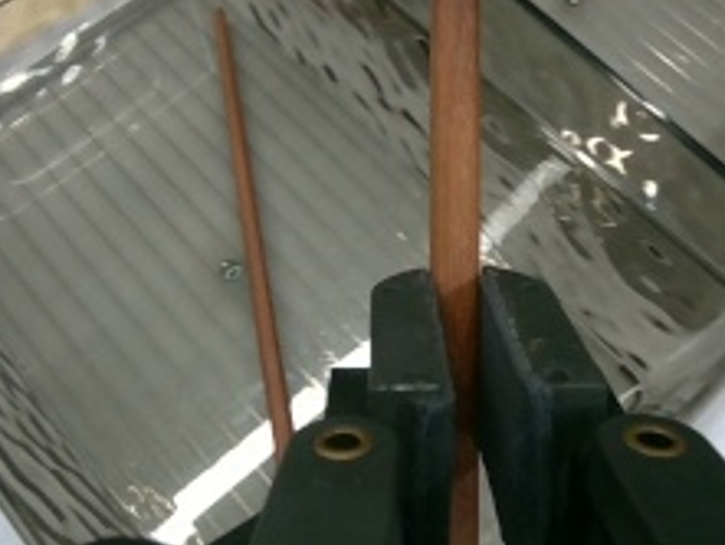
depth at the surface at <244, 375>: 23.6 cm
depth gap the surface at <661, 379> vs the surface at <713, 169>: 5.1 cm
shallower of the thin brown chopstick at pixel <454, 116> and the surface at <96, 454>: the thin brown chopstick at pixel <454, 116>
the surface at <546, 362> depth: 7.4 cm
distance camera to the surface at <83, 438>: 23.1 cm
the surface at <96, 454> distance from the thin brown chopstick at pixel <454, 116>: 18.8 cm
the surface at <21, 198> camera distance: 26.6 cm
